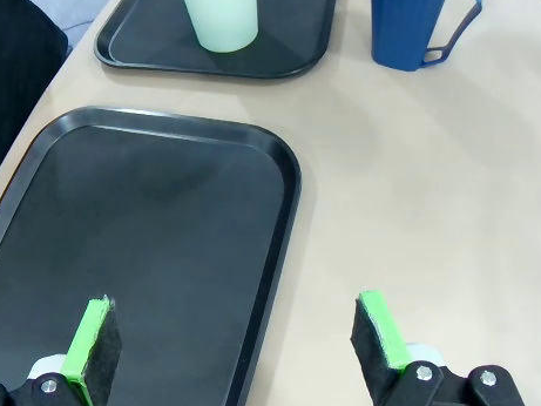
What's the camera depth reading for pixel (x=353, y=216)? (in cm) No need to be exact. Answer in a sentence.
It's roughly 33cm from the lens.
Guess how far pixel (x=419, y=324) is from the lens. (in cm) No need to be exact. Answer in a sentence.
Its depth is about 29cm.
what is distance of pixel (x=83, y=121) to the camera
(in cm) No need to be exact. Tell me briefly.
Roughly 39cm.
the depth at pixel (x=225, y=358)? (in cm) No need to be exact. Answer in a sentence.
I'd say 28cm.
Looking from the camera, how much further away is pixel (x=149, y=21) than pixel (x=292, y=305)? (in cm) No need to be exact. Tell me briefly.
16cm more distance.
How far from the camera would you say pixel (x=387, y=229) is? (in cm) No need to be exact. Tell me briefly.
Maybe 32cm.
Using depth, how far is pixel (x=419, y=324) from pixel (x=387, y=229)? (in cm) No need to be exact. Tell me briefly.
Straight line: 8cm.
